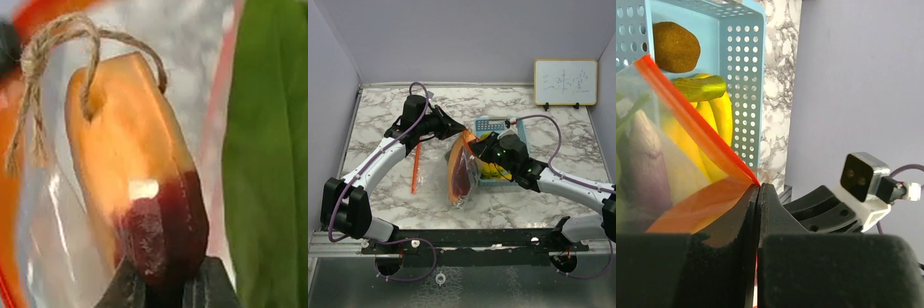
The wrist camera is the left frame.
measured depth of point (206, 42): 46.6 cm
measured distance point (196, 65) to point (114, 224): 36.3 cm
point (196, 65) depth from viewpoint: 47.4 cm
